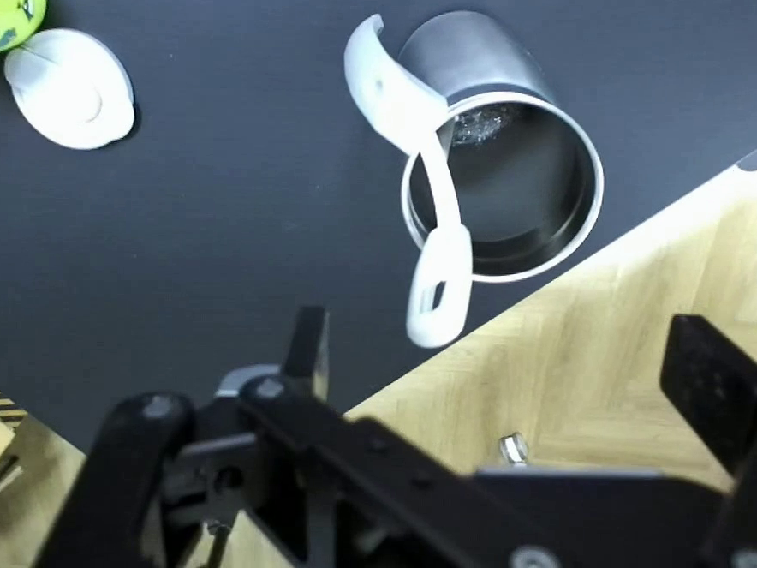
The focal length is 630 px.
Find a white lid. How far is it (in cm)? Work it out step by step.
Pixel: (67, 76)
Opposite edges: (20, 110), (122, 67)
Size in the image = √((122 − 20)² + (110 − 67)²) = 111 px
Real size ≈ 8.8 cm
Depth = focal length × real size ÷ size in the image = 630 × 8.8 ÷ 111 = 49.9 cm
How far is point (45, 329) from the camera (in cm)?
58.5
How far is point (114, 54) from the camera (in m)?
0.47
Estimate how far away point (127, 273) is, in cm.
55.4
